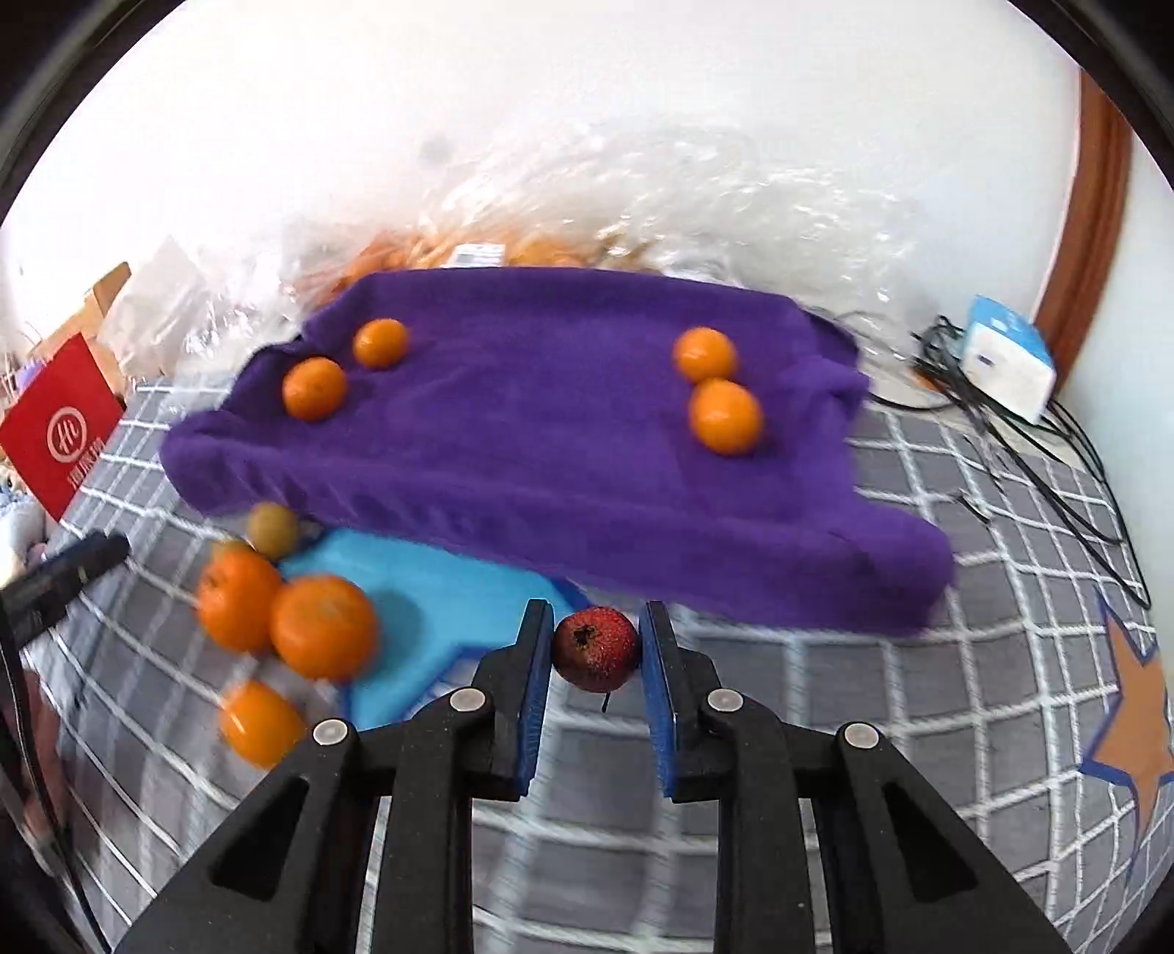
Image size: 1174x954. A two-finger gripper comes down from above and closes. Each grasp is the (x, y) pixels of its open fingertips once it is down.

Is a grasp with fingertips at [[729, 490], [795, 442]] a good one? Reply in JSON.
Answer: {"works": false, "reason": "slips"}

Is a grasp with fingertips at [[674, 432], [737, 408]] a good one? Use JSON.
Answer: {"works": true}

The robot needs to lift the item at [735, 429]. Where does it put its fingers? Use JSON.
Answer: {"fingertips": [[674, 443], [766, 426]]}

